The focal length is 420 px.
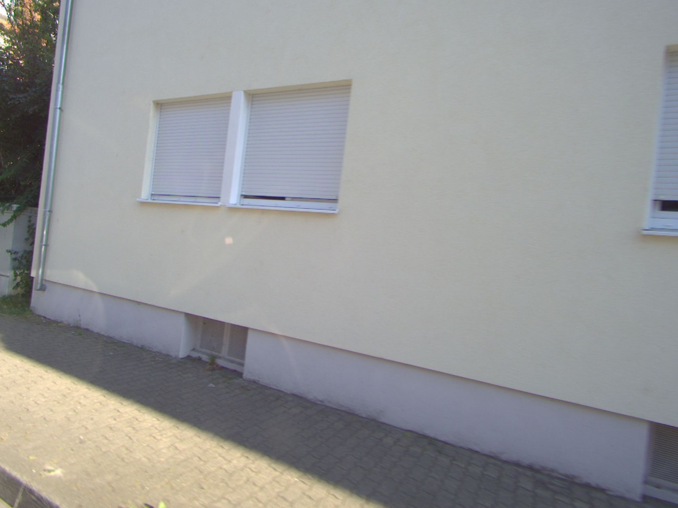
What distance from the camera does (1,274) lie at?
277 inches

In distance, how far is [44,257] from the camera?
20.0ft

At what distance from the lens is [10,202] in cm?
762

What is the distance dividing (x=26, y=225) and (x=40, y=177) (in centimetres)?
106

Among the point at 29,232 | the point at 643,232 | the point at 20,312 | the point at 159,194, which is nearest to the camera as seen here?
the point at 643,232

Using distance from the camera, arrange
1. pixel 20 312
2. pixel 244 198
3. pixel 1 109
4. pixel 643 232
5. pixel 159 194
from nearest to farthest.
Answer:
pixel 643 232 < pixel 244 198 < pixel 159 194 < pixel 20 312 < pixel 1 109

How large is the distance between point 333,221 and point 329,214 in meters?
0.07

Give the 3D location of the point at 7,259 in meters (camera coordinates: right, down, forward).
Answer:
(-5.80, 0.09, 6.99)

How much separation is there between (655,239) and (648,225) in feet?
0.37

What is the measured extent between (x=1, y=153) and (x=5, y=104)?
1487 millimetres

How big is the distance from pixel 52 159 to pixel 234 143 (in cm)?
340

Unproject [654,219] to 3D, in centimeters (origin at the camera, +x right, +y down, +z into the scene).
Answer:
(229, -24, 318)

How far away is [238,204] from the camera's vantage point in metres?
4.83

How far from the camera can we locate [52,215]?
6202 millimetres

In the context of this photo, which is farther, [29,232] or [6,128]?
[6,128]

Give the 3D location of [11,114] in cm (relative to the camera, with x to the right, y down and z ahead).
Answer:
(-580, -237, 716)

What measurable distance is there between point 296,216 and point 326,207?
0.32 m

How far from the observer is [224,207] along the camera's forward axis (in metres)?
4.76

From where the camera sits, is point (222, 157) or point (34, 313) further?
point (34, 313)

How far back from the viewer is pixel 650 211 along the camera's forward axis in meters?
3.12

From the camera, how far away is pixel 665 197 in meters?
3.19

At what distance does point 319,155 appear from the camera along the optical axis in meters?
4.42

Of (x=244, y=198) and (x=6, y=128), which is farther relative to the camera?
(x=6, y=128)
